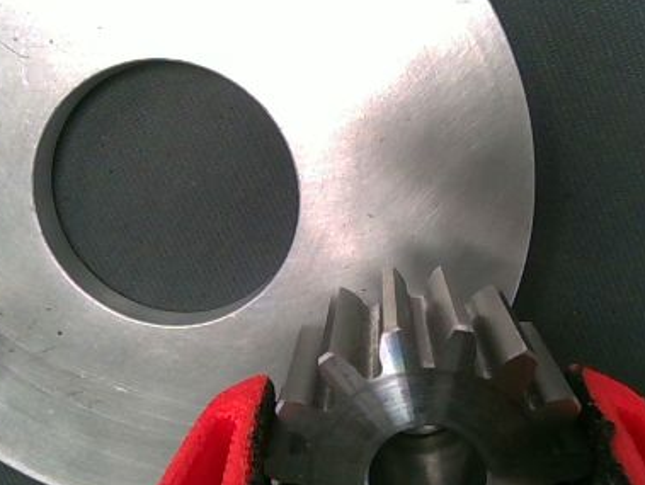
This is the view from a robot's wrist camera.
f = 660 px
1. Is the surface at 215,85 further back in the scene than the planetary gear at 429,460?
Yes.
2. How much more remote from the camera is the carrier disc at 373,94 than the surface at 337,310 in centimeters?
2.2
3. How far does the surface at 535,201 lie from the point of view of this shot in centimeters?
12.4
